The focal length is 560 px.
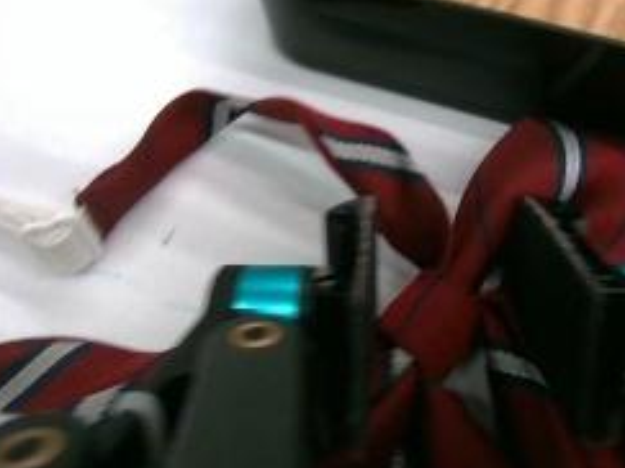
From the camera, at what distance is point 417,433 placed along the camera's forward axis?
8.0cm

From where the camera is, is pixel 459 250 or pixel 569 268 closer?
pixel 569 268

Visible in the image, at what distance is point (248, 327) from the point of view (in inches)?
2.63

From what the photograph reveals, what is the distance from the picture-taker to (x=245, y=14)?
0.542ft

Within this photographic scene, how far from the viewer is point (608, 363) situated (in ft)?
0.21

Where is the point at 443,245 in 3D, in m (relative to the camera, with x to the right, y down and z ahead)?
(0.023, 0.002, 0.096)

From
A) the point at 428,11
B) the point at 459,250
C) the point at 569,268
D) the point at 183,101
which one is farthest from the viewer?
the point at 183,101

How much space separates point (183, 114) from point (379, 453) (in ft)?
0.30

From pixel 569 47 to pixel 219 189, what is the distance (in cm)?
8.2

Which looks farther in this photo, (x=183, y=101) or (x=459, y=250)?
(x=183, y=101)

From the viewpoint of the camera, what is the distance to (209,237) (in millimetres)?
127

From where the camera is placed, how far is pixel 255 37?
0.16 metres

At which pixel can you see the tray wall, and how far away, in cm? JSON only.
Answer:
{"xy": [425, 37], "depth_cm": 12.0}

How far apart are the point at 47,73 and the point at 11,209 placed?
0.05m

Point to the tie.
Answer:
[605, 194]

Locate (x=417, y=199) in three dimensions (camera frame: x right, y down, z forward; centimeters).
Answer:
(1.9, -0.6, 9.6)

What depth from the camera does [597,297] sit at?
6.3cm

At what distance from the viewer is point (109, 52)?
16.2 centimetres

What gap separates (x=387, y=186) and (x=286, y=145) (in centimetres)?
4.6
